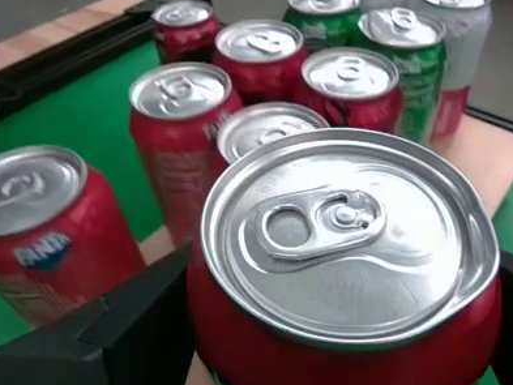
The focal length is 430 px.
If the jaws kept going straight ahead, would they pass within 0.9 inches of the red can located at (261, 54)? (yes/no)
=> no
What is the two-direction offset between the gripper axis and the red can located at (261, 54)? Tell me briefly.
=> It's 1.4 inches to the left and 1.7 inches up.
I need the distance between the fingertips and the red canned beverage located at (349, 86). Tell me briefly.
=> 5.8 inches in a straight line.
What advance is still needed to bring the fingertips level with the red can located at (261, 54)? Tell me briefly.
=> Roughly 6.8 inches ahead of the tips.
